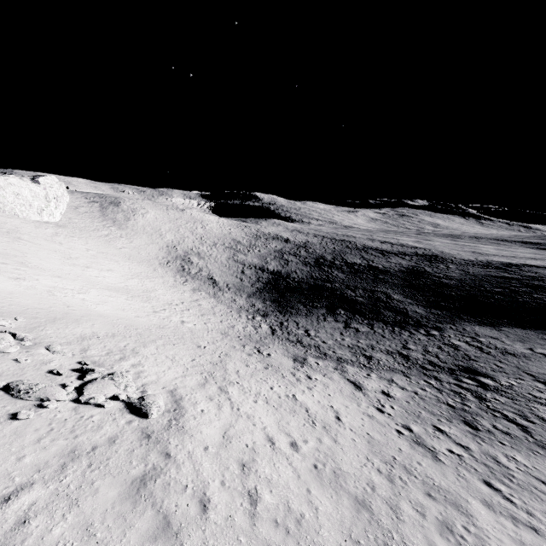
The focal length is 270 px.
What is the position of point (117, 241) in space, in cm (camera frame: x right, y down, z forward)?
(-3105, -638, 5444)

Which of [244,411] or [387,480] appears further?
[244,411]

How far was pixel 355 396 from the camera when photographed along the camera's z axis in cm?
1791

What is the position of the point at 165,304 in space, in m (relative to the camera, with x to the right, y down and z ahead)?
(-13.70, 4.09, 34.94)

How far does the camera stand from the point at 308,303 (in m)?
46.4

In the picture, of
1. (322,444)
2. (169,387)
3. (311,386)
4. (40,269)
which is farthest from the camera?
(40,269)

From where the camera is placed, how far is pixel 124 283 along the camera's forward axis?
36.6 meters

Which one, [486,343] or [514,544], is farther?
[486,343]

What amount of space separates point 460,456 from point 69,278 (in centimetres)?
3399

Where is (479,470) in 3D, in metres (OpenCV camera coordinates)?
(8.47, 8.09, 11.18)

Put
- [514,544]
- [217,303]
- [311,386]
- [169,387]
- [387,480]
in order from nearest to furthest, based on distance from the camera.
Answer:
[514,544] < [387,480] < [169,387] < [311,386] < [217,303]

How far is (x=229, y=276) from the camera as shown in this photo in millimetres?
57000

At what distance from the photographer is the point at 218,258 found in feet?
210

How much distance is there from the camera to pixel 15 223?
39125mm

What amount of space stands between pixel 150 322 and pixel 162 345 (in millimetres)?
6147

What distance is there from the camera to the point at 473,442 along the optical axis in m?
13.2

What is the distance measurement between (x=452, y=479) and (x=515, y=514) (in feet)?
6.13

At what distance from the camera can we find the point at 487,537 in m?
8.08

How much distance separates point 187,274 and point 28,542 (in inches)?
1955

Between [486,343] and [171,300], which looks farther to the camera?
[171,300]

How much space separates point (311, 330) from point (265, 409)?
70.8 feet

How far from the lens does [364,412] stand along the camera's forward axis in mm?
15664

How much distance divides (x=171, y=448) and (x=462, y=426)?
1487 centimetres
